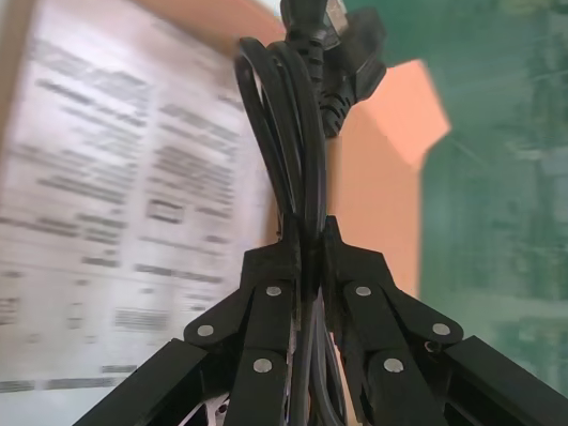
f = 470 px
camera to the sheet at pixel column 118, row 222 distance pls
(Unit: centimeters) 21.4 cm
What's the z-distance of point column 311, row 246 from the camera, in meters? 0.135 m
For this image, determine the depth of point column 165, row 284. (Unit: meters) 0.228 m
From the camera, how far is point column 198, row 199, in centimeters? 24.5 cm
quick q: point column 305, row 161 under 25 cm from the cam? yes
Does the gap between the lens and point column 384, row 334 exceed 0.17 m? no
